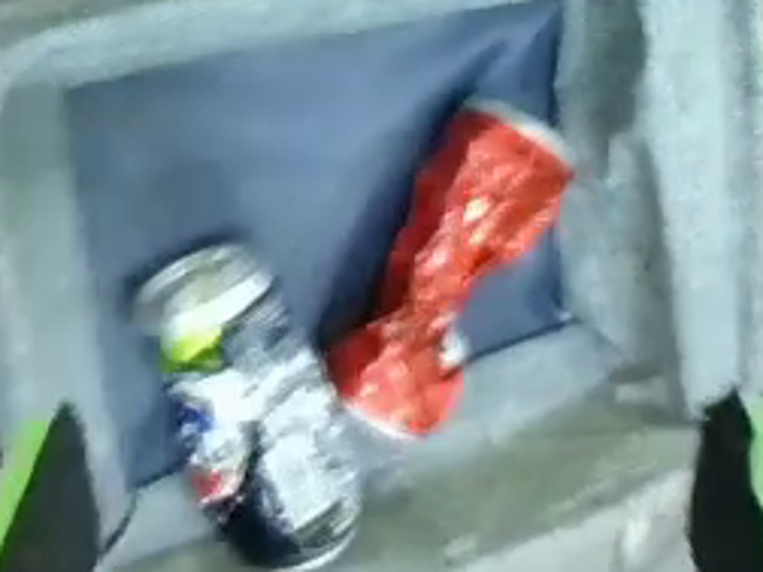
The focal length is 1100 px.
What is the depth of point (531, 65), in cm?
43.5
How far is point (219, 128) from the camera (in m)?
0.374
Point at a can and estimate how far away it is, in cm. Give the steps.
Position in the image: (252, 404)
Edge pixels: (179, 432), (329, 384)
Size in the image = sqrt((329 - 179)^2 + (432 - 384)^2) = 157 px
Physical size ≈ 5.5 cm
Distance from the camera = focal length * physical size / size in the image = 1100 * 5.5 / 157 = 38.5 cm
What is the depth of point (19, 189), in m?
0.342
